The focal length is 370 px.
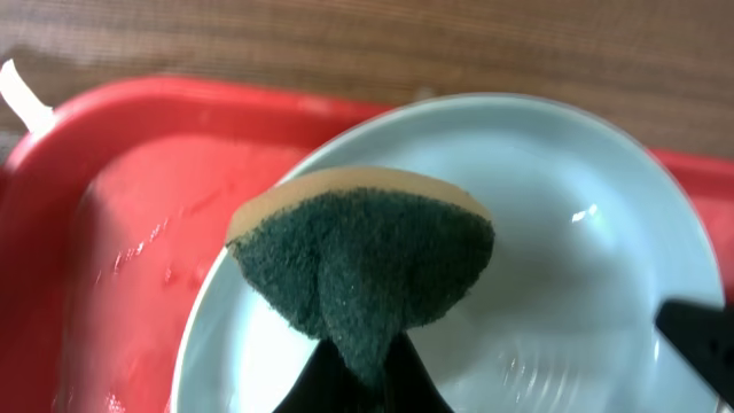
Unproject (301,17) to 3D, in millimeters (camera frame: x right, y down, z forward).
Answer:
(-23, -67, 130)

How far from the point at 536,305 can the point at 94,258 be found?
0.156m

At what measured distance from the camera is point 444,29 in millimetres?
142

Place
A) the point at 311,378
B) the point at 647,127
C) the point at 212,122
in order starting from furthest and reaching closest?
the point at 647,127 → the point at 212,122 → the point at 311,378

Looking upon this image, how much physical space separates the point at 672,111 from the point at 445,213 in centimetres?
15.5

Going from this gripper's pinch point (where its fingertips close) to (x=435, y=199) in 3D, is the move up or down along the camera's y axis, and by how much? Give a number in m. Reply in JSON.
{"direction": "up", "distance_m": 0.036}

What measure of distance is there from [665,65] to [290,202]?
184 mm

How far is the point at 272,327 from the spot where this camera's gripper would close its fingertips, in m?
0.040

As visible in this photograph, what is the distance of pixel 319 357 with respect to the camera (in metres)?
0.073

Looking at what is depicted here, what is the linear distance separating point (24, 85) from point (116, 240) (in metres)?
0.054

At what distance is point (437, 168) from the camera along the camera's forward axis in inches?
5.01

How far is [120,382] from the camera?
118 millimetres

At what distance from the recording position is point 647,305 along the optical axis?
14.6 centimetres

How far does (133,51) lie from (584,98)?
0.563ft

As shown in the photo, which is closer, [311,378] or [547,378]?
[311,378]

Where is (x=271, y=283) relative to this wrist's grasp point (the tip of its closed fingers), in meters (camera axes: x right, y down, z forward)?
(-0.020, -0.017, -0.016)

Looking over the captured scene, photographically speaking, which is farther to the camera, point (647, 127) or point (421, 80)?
point (647, 127)

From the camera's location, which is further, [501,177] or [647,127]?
[647,127]

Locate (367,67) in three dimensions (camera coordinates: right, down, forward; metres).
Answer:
(0.000, -0.051, 0.136)

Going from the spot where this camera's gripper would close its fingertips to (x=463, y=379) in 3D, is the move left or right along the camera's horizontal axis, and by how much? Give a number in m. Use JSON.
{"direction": "right", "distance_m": 0.038}

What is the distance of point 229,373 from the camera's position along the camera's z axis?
121 millimetres

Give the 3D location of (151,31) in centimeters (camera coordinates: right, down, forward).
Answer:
(-7.0, -5.7, 12.0)

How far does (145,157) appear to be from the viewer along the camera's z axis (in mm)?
117

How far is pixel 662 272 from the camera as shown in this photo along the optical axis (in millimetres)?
142

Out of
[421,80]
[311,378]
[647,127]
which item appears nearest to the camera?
[311,378]

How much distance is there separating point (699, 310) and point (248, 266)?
15.4 centimetres

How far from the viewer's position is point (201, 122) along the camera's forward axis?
0.115 metres
